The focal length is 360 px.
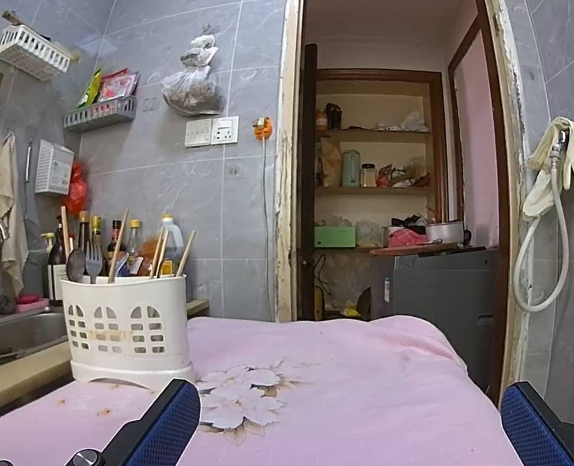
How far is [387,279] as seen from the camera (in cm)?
139.2

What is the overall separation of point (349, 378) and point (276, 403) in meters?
0.104

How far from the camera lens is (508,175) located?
96.0cm

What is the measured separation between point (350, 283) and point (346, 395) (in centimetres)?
195.5

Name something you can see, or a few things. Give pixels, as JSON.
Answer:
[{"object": "fork", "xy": [93, 256]}]

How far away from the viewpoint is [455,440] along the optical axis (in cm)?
22.4

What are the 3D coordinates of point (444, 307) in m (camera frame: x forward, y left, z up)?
(1.267, -0.595, -0.278)

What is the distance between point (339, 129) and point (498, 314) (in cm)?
158.1

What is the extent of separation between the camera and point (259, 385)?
1.248 feet

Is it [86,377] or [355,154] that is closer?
[86,377]

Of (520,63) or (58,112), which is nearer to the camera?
(520,63)

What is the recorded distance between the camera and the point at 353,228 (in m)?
2.094

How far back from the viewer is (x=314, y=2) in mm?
1839

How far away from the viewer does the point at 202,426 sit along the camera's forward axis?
0.272m

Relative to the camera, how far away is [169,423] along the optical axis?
3.46 inches

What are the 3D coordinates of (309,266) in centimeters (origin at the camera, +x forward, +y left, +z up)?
(186.8, -11.4, -17.5)

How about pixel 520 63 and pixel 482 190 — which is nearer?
pixel 520 63

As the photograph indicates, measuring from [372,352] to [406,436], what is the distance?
23.3 cm
